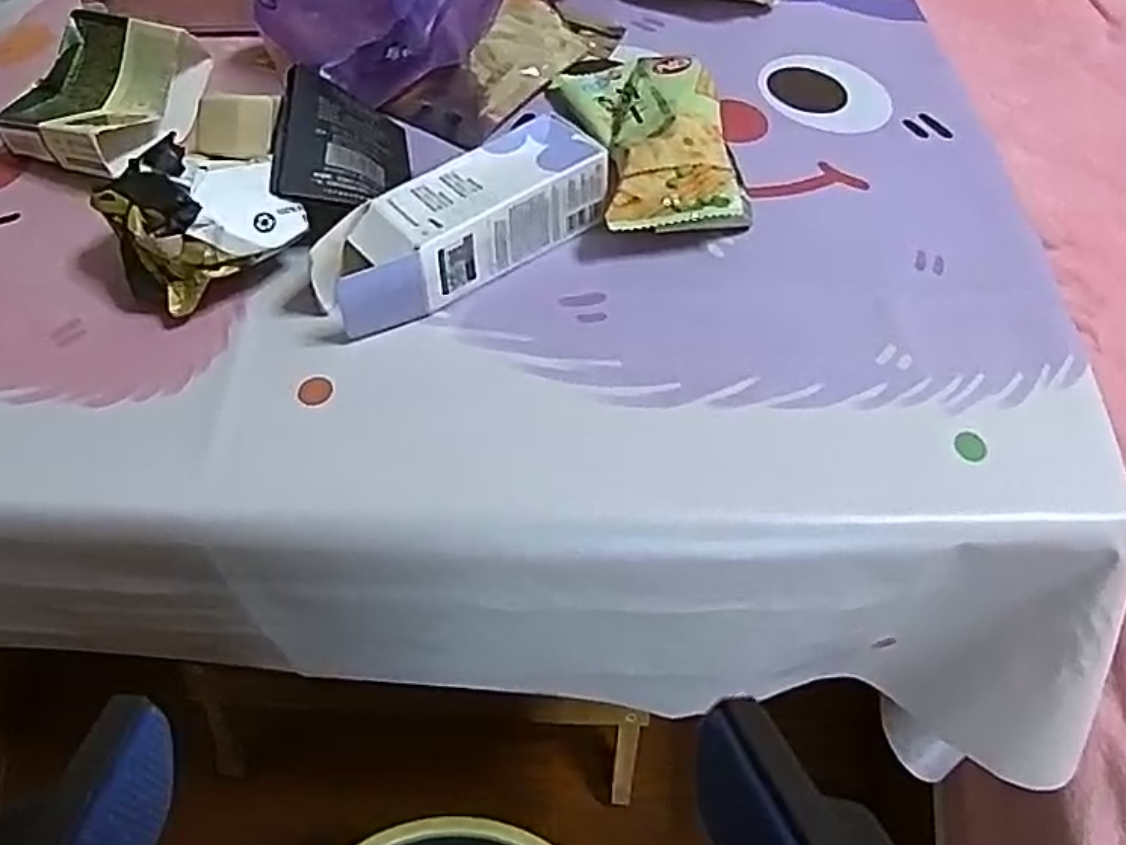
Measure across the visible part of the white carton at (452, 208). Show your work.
True span ≈ 4.7 cm
Endpoints: (431, 170), (492, 278)
Apparent span = sqrt((492 - 431)^2 + (278 - 170)^2) = 124 px
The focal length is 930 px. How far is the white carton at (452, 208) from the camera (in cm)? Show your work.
Distance from the camera = focal length * true span / apparent span = 930 * 4.7 / 124 = 35.2 cm
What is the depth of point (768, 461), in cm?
29.2
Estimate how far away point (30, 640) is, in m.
0.427
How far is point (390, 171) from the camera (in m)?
0.368
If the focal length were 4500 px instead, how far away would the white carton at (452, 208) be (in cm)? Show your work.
Distance from the camera = focal length * true span / apparent span = 4500 * 4.7 / 124 = 170.6 cm
